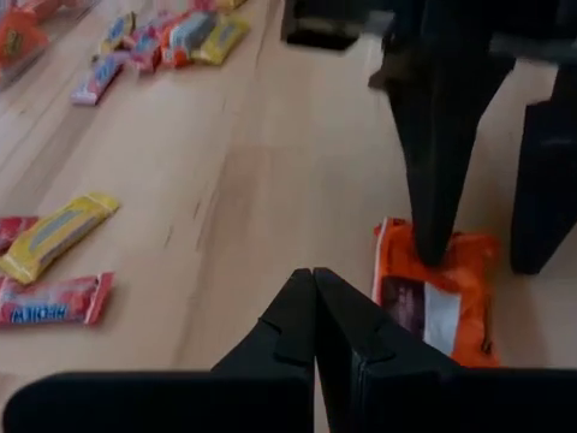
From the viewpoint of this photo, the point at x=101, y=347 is 0.161 m away.
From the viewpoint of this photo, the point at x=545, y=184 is 0.154 m away.
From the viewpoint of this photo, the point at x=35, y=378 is 0.156 m away.
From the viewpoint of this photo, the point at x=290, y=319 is 0.074 m away.
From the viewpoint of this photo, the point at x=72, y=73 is 0.320 m away.
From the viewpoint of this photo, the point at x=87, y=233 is 0.203 m away.
